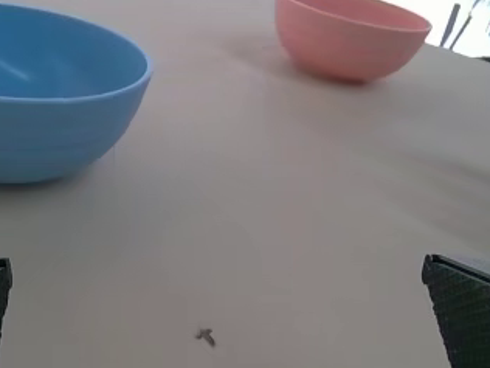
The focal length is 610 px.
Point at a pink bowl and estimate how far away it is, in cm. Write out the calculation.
Position in the image: (340, 34)
Endpoints: (276, 21), (415, 52)
Size in the image = √((415 − 276)² + (52 − 21)²) = 142 px
Real size ≈ 11.9 cm
Distance from the camera = focal length × real size / size in the image = 610 × 11.9 / 142 = 51.1 cm
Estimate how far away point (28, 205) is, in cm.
27.3
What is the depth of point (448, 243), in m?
0.311
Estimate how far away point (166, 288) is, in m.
0.240
